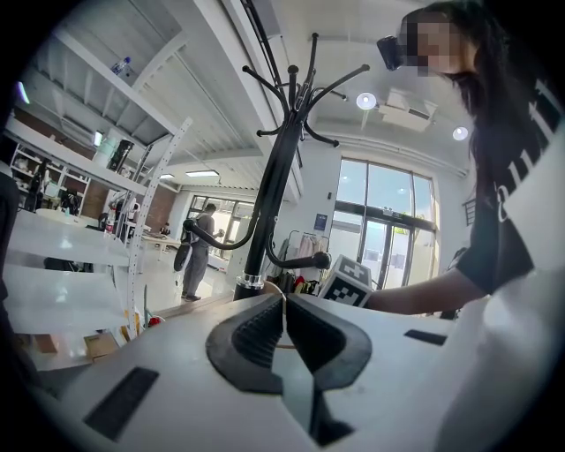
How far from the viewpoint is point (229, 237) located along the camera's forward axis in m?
4.494

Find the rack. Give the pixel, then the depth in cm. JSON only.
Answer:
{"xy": [269, 204], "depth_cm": 24.1}

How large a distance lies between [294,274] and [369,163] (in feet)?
14.346

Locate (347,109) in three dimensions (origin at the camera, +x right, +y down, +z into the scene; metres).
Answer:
(1.965, -3.663, 3.110)

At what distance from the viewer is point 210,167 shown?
3.079 meters

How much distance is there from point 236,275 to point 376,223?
4305 mm

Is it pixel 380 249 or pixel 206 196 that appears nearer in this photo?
pixel 380 249

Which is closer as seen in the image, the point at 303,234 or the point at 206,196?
the point at 303,234

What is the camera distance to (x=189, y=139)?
2.202m

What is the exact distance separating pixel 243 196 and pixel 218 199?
1208 millimetres

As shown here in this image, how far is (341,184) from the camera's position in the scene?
12.835 feet

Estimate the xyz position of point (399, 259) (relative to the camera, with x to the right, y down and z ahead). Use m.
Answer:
(3.439, 0.975, 3.189)

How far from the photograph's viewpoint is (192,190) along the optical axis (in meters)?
4.868

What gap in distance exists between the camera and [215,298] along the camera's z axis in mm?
2074

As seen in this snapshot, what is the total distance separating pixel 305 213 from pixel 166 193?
555.2 cm

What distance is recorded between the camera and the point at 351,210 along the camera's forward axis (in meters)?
3.708

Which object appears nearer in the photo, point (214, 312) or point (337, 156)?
point (214, 312)

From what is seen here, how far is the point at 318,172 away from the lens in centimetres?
393.5
